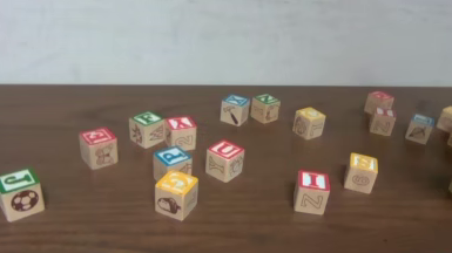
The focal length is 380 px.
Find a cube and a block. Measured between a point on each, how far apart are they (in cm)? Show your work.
Cube: at (177, 186), depth ≈ 34.3 cm
Block: at (18, 185), depth ≈ 32.0 cm
Gap in the image plane ≈ 13.1 cm
Depth gap = 34.3 - 32.0 = 2.3 cm
Straight-line distance = sqrt(gap in the image plane^2 + depth gap^2) = sqrt(13.1^2 + 2.3^2) = 13.3 cm
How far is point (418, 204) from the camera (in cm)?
41.5
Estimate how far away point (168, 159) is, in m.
0.38
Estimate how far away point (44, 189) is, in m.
0.36
